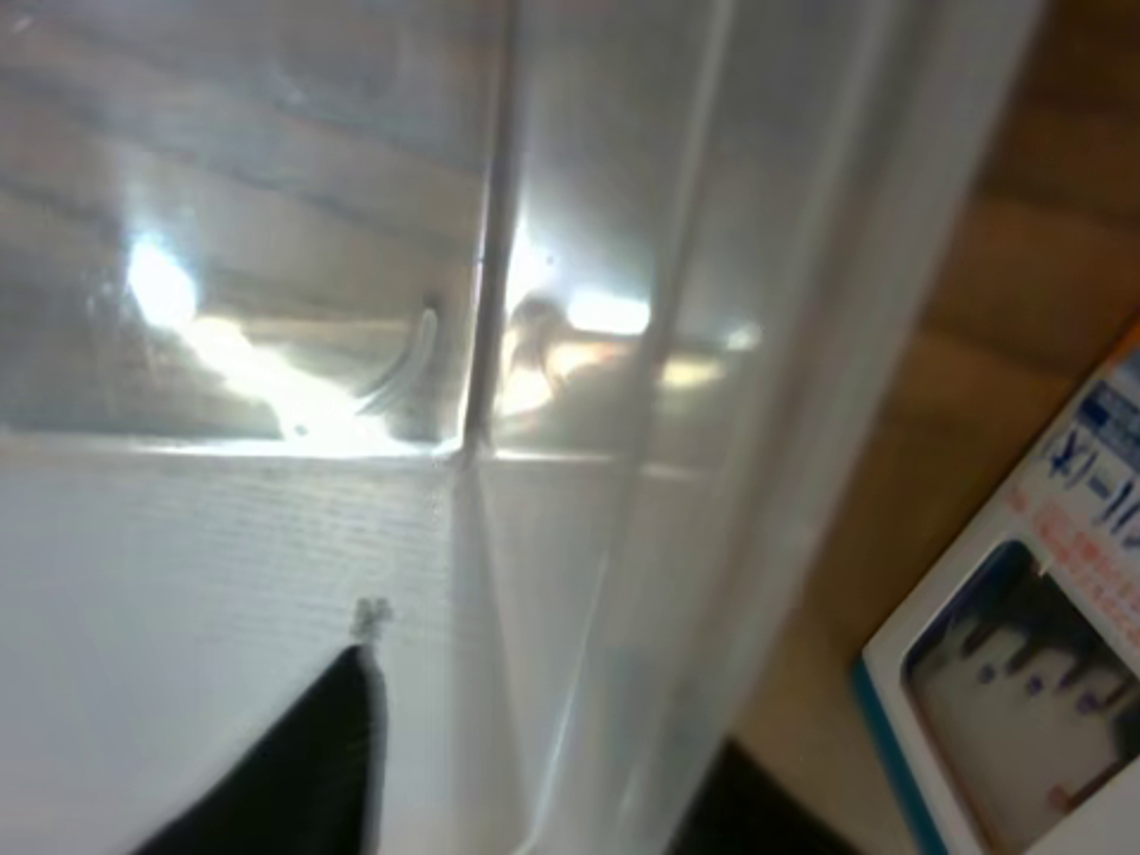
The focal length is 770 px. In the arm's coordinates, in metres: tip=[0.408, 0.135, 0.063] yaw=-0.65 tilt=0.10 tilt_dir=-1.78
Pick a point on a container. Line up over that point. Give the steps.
Container: pixel (286, 309)
Where the gripper would land: (478, 414)
Gap right in the picture ~ -0.037 m
Gap up in the picture ~ 0.022 m
Picture right, in the arm's axes = (cos(yaw), sin(yaw)) = (cos(-0.65), sin(-0.65)) = (0.796, -0.605)
Picture up, in the arm's axes = (-sin(yaw), cos(yaw)) = (0.605, 0.796)
Move = gap right * picture right + gap up * picture up = -0.037 * (0.796, -0.605) + 0.022 * (0.605, 0.796) = (-0.016, 0.040) m
Target = tip + move = (0.408, 0.135) + (-0.016, 0.040) = (0.392, 0.175) m
Length of the move = sqrt((-0.016)**2 + 0.040**2) = 0.043 m
Lined up before moving (within 0.02 m)? 0.043 >= 0.02, so no
